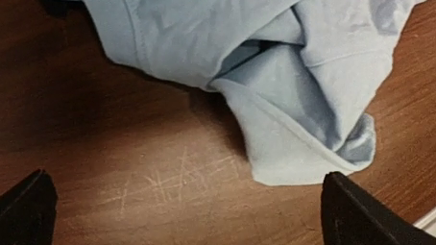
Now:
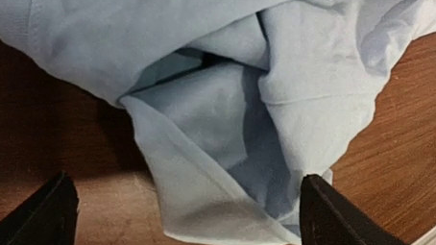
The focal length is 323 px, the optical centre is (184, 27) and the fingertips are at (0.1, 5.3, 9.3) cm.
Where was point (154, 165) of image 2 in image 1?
[244, 121]
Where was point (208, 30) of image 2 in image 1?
[262, 24]
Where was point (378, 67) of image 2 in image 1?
[389, 29]
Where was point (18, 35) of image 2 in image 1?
[129, 54]
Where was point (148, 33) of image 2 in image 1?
[223, 34]
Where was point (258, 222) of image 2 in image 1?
[320, 154]
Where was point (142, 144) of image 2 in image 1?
[234, 107]
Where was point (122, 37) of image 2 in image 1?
[207, 41]
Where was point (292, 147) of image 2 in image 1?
[331, 94]
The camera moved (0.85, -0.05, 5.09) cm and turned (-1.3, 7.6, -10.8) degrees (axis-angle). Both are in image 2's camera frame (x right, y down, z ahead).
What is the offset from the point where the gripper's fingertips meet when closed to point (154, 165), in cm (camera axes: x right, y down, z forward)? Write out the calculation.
Same point in image 1: (244, 121)
Lens distortion: too large to triangulate
Depth by eye ≈ 9.4 cm
Right of the camera ≈ -0.9 cm
Down from the camera ≈ 4.3 cm
From the fingertips = (right, down, depth) − fingertips = (-0.9, 4.3, 9.4) − (0.1, 5.3, 9.3) = (-1.0, -1.0, 0.1) cm
Would the fingertips close on that exact spot? yes
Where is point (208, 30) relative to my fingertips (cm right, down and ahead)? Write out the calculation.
Same point in image 1: (262, 24)
Lens distortion: small
Corrected for the turn = (262, 24) rotated by (1.3, -7.6, 10.8) degrees = (218, 27)
Disparity in x = 218 − 208 = 10 px
Pixels from centre = 218 − 184 = 34 px
Depth = (focal length × move right − pixels from centre × move ahead) / disparity = (323 × 0.85 − 34 × 5.09) / 10 = (274.55 − 173.06) / 10 = 101.49 / 10 = 10.1 cm
Right of the camera = (x − centre x) × depth / focal length = (208 − 184) × 10.1 / 323 = 0.8 cm
Down from the camera = (y − centre y) × depth / focal length = (30 − 27) × 10.1 / 323 = 0.1 cm
From the fingertips = (right, down, depth) − fingertips = (0.8, 0.1, 10.1) − (0.1, 5.3, 9.3) = (0.7, -5.2, 0.8) cm
Would the fingertips close on that exact spot? no
